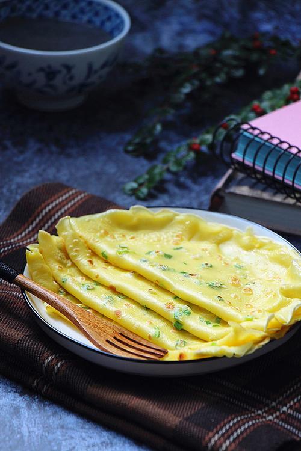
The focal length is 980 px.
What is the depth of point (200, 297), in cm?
71.0
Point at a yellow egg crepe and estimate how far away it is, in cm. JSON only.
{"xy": [126, 308], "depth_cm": 71.5}
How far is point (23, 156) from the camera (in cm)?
96.9
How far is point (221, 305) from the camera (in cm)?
70.4
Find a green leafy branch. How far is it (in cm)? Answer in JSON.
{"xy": [201, 77], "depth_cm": 105.5}
